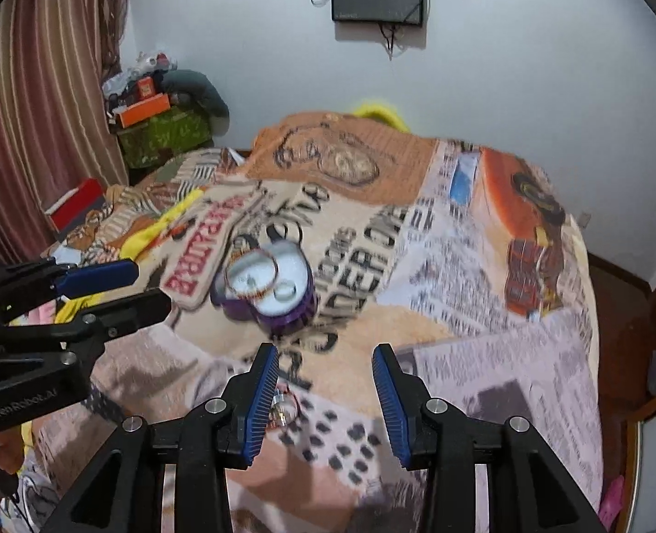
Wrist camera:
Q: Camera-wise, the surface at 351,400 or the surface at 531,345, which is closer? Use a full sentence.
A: Of the surface at 351,400 and the surface at 531,345, the camera is closer to the surface at 351,400.
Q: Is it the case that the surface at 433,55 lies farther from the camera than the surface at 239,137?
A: nope
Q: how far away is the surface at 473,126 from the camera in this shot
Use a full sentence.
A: The surface at 473,126 is at a depth of 109.1 centimetres.
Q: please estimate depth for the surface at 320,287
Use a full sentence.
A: Looking through the camera, the surface at 320,287 is about 30.3 centimetres away.
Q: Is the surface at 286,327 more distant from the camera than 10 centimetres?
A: yep
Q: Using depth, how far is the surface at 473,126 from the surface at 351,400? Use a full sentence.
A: The actual distance between the surface at 473,126 and the surface at 351,400 is close to 135.0 centimetres.
